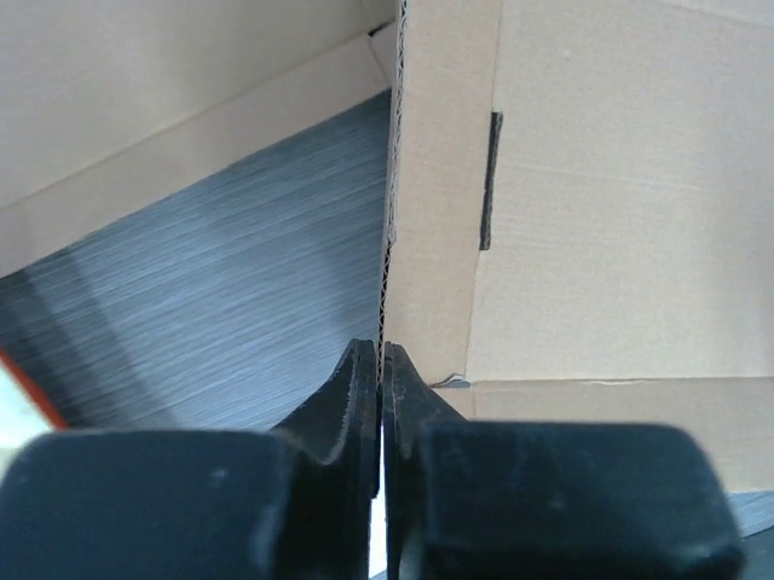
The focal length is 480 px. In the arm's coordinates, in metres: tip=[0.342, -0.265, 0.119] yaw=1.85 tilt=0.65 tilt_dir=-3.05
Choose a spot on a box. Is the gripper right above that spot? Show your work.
Box: at (578, 232)
Spot straight below the gripper: (351, 280)
Error right in the picture: about 0.109 m
Error up in the picture: about 0.027 m
Picture right, in the arm's axes = (cos(yaw), sin(yaw)) = (cos(1.85), sin(1.85)) = (-0.276, 0.961)
Picture up, in the arm's axes = (-sin(yaw), cos(yaw)) = (-0.961, -0.276)
Move = error right * picture right + error up * picture up = 0.109 * (-0.276, 0.961) + 0.027 * (-0.961, -0.276) = (-0.056, 0.097) m
Target = tip + move = (0.342, -0.265) + (-0.056, 0.097) = (0.286, -0.168) m
Distance to move = sqrt((-0.056)^2 + 0.097^2) = 0.112 m
Lined up (within 0.02 m)? 0.112 >= 0.02, so no
